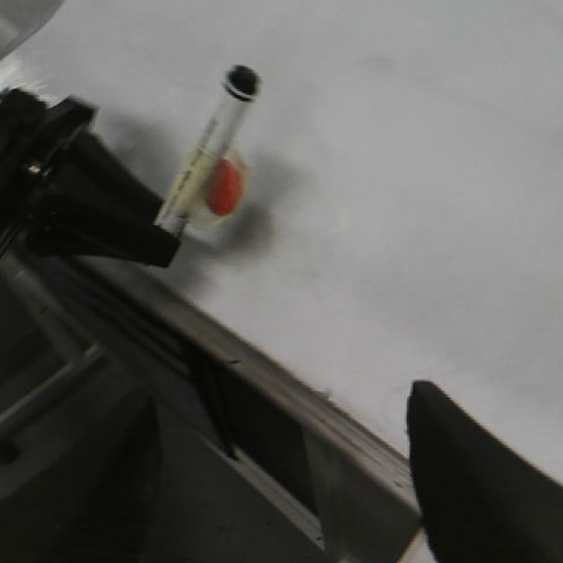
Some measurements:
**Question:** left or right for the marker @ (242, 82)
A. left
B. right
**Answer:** A

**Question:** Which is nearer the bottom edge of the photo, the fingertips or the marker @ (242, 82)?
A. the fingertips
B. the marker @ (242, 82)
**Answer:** A

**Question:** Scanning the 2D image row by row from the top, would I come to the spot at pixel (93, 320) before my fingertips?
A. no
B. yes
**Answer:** B

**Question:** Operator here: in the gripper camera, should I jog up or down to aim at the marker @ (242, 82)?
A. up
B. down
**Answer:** A

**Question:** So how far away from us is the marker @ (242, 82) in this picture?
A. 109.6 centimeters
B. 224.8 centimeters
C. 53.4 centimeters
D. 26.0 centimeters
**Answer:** D

